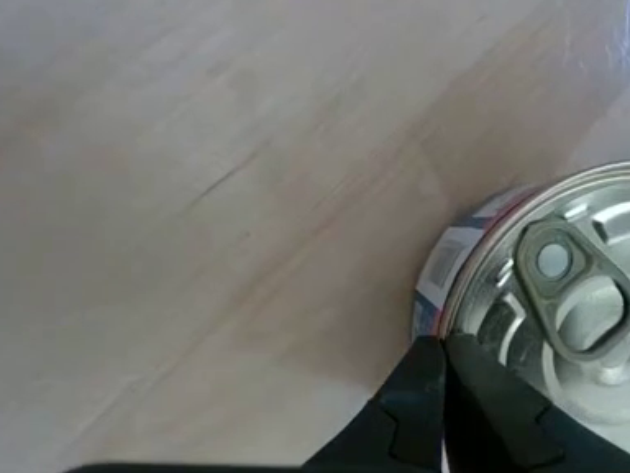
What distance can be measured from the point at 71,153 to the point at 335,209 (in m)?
0.05

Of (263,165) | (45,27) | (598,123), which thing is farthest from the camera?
(598,123)

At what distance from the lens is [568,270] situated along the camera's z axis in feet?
0.37

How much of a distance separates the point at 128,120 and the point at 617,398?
4.92 inches

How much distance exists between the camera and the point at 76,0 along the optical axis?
90 mm

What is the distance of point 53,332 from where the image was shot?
0.10m

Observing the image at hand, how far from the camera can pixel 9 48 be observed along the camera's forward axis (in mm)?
86

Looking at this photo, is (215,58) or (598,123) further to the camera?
(598,123)

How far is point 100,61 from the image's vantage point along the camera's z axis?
9.3 cm

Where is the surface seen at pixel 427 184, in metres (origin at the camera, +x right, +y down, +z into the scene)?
(0.028, -0.013, 0.132)

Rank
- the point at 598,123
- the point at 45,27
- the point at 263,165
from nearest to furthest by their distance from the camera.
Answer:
the point at 45,27, the point at 263,165, the point at 598,123

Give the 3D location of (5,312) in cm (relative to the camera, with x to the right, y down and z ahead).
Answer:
(-5.0, 1.3, 9.1)

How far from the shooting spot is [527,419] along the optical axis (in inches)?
2.56

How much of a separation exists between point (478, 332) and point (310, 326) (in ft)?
0.12

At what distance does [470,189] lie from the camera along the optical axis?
0.458ft

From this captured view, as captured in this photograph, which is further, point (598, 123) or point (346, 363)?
point (598, 123)

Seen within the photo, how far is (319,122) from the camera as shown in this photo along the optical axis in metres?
0.11

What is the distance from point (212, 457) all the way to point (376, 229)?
0.06m

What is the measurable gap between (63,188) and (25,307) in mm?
21

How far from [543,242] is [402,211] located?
0.112 feet

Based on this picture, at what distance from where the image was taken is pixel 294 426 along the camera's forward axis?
0.401 ft

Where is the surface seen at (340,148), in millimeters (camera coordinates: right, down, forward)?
(6, -19, 118)
